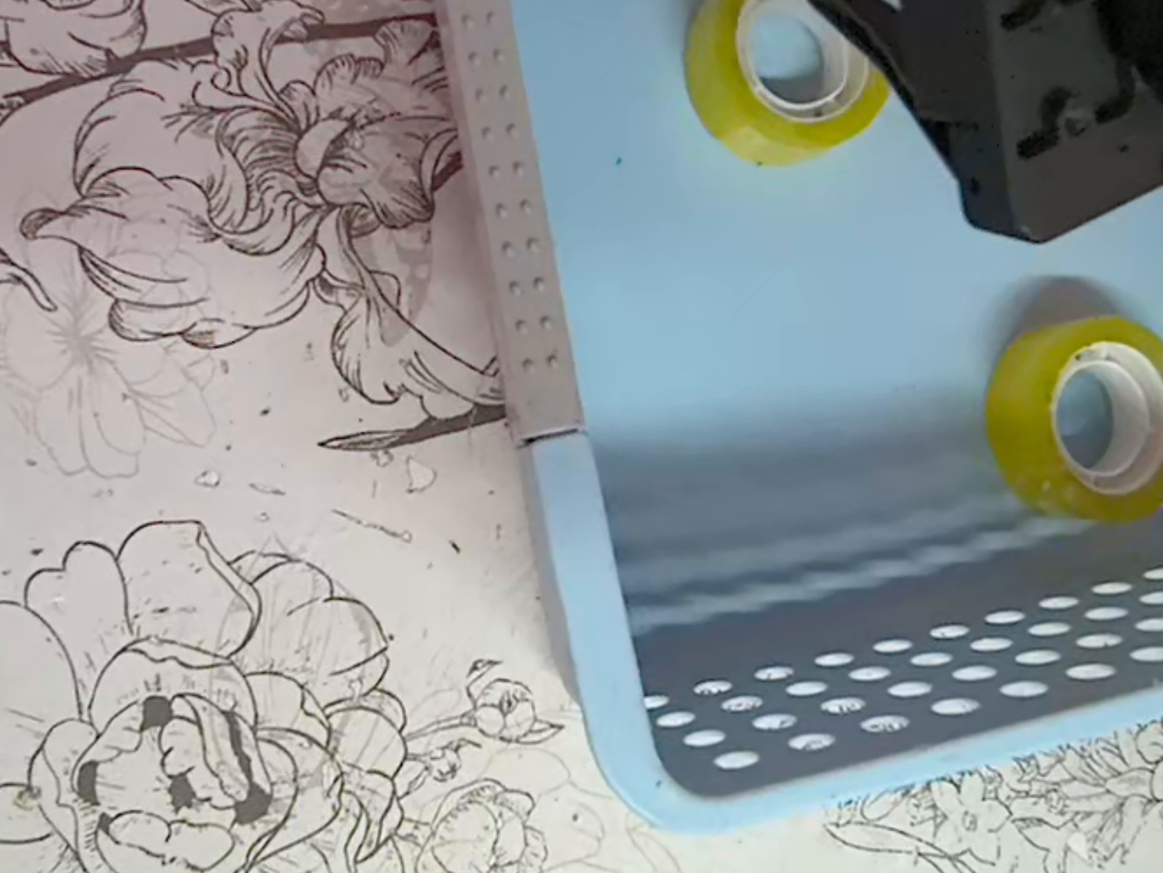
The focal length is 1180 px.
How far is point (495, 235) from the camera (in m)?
0.201
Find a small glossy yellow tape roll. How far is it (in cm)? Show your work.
Position in the image: (1113, 354)
Endpoints: (1089, 319), (1089, 518)
Apparent size = 518 - 319 = 199 px
Actual size: about 4.6 cm
Distance = focal length * actual size / apparent size = 1180 * 4.6 / 199 = 27.3 cm
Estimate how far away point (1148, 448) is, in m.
0.296
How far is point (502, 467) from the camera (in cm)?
27.9
